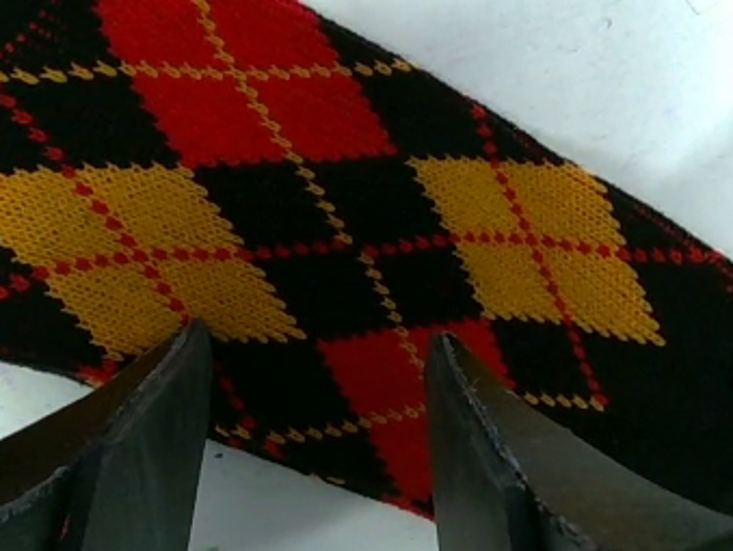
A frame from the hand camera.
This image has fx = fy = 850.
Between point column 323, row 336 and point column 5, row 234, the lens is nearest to point column 5, row 234.
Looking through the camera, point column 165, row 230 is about 14.0 cm away.
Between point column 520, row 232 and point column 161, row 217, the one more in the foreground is point column 161, row 217.
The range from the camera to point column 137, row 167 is 13.7 cm.
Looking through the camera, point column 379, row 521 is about 17.4 cm away.
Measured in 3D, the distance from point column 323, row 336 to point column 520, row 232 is 4.2 cm.
